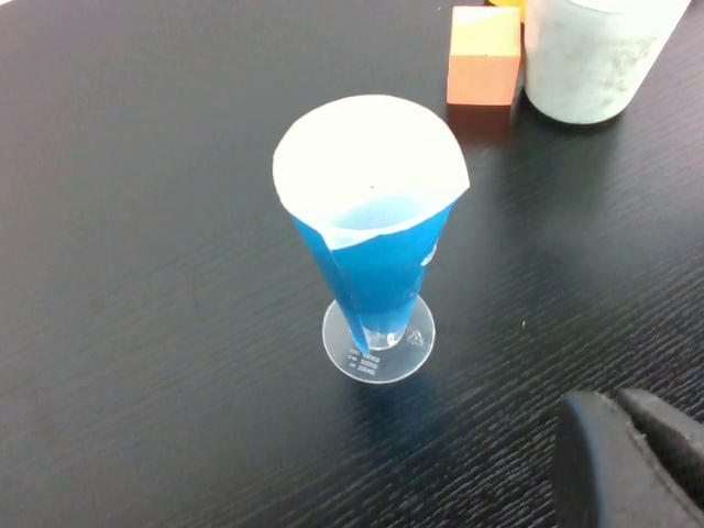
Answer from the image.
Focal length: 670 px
Looking at this photo, what's the depth of pixel column 428, row 459? Reply in plain English.
=> Maybe 28 centimetres.
I want to know how far pixel column 317, row 160 is from the camera. Reply in plain English.
=> Looks like 22 centimetres.
Determine whether pixel column 31, row 471 is located at a distance greater than 56 centimetres from the camera. True or false?
=> false
Compare the depth of pixel column 125, row 450 and pixel column 594, row 185; which is closer to the camera? Reply in plain English.
=> The closer one is pixel column 125, row 450.
Give me the depth of pixel column 365, row 448. Reply in plain English.
=> Maybe 29 centimetres.
How much distance separates the camera from pixel column 152, row 232? Reply in plain English.
=> 36 centimetres or so.
Please compute the straight-line distance between pixel column 428, row 459 and pixel column 365, row 448. Reply in plain English.
=> My estimate is 3 centimetres.
